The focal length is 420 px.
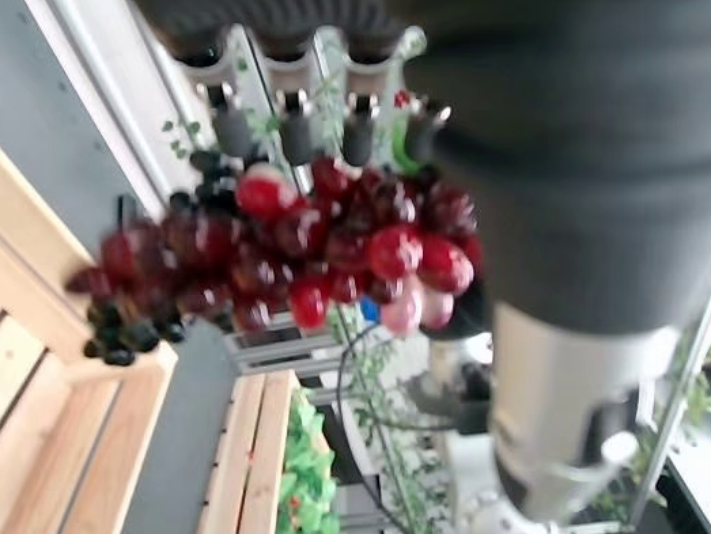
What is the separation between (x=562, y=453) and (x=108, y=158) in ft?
2.39

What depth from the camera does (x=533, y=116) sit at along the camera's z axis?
61mm

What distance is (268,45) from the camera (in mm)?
135

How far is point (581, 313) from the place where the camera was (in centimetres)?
7.7

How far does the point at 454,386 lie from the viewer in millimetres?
335

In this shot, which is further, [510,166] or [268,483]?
[268,483]

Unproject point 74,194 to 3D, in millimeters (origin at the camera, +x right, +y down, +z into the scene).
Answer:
(-382, -97, 576)

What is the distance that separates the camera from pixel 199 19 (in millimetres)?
96

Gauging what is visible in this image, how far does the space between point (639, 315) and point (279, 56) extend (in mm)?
130

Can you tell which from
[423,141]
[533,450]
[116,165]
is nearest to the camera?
[533,450]

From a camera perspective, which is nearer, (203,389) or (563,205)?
(563,205)

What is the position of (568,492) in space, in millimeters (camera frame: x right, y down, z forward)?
(59, 63, 118)

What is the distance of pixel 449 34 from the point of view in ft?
0.21

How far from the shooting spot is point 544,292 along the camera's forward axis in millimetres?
78

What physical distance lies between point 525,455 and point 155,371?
500 mm

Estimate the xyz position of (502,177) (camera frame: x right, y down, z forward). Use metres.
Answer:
(0.023, -0.014, 0.069)

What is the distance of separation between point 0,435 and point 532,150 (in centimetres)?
52.9

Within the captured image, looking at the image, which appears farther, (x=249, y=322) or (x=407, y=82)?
(x=249, y=322)

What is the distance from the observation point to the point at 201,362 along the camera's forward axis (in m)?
0.85

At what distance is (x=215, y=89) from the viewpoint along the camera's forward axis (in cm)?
14.6

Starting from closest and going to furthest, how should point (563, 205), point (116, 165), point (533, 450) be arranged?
point (563, 205), point (533, 450), point (116, 165)

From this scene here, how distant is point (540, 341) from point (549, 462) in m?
0.05
